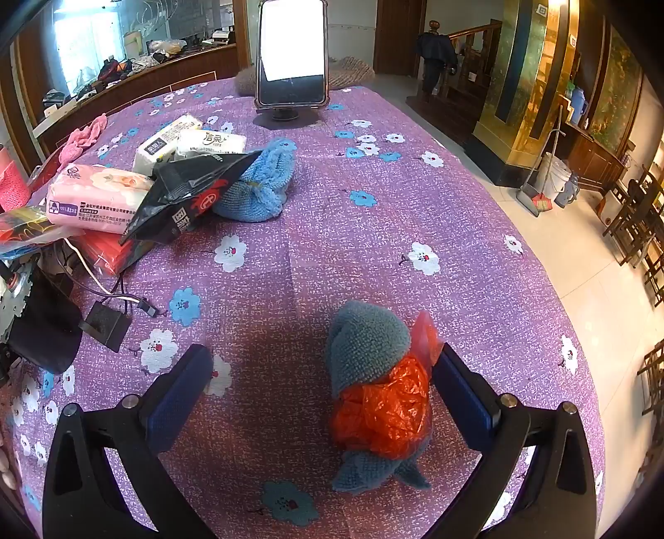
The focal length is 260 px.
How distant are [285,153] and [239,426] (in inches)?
6.07

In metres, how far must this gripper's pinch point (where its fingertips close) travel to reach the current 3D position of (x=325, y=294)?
0.03

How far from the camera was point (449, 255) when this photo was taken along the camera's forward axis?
0.477ft

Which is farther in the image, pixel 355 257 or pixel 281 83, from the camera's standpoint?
pixel 281 83

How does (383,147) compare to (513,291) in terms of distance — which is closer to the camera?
(513,291)

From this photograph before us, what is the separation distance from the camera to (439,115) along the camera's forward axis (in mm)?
2144

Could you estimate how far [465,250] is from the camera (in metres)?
0.15

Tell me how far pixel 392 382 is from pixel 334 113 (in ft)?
1.03

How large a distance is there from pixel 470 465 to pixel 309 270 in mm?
131

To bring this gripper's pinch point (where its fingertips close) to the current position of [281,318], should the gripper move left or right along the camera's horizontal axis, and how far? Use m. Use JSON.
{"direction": "left", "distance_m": 0.020}

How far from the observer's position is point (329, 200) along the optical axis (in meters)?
0.17

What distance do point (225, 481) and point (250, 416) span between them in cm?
3.4

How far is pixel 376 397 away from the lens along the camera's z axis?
70mm

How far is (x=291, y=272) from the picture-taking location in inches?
5.43

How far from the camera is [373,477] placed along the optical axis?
6.1 centimetres

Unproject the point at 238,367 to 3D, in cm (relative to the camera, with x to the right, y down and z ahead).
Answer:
(-3.7, 4.4, 10.8)

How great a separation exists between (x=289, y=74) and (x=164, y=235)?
0.711 feet

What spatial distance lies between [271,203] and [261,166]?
0.081ft

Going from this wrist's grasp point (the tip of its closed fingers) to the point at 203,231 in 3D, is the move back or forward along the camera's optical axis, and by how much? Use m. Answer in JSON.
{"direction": "forward", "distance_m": 0.027}

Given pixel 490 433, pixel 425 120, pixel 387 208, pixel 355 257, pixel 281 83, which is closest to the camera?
pixel 490 433

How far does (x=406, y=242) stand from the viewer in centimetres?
15.1

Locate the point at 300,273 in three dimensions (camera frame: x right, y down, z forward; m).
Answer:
(-0.010, 0.001, 0.138)

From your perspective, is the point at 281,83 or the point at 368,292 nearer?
the point at 368,292

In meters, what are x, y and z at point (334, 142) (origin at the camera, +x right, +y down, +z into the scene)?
(0.015, -0.128, 0.228)

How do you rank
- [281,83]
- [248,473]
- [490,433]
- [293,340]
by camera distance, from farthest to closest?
1. [281,83]
2. [293,340]
3. [248,473]
4. [490,433]

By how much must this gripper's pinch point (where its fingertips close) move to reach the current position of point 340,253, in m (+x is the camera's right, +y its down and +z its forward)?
(0.011, -0.047, 0.017)

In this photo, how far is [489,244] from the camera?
0.15 metres
